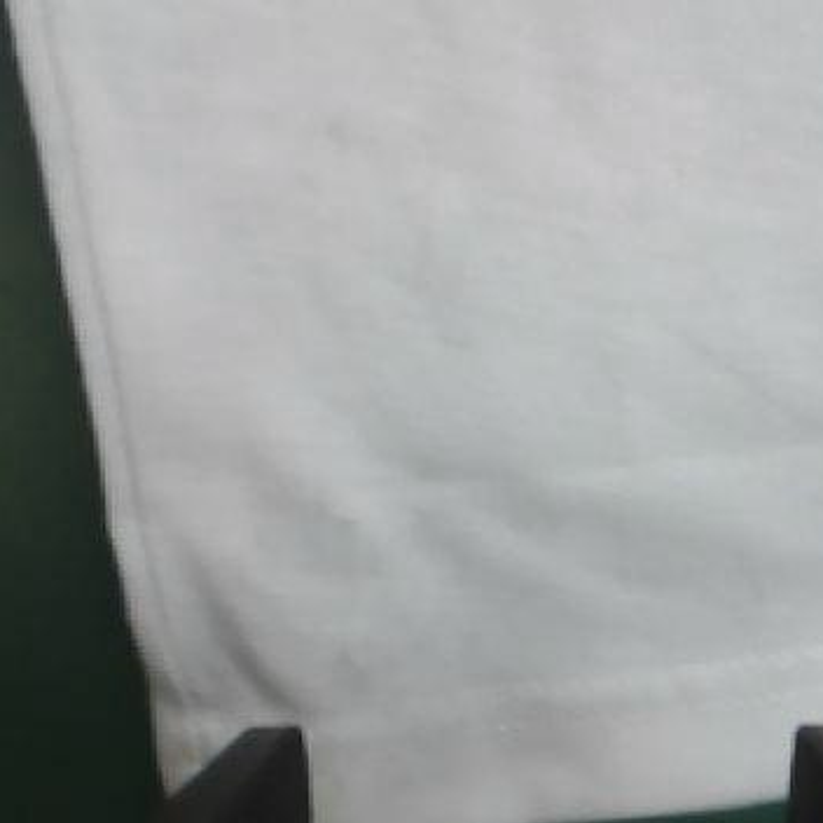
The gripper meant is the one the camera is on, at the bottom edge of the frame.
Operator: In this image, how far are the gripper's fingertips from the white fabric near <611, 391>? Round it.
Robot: 6 centimetres
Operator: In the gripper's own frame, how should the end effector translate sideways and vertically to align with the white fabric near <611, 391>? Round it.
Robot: right 1 centimetre, then up 3 centimetres
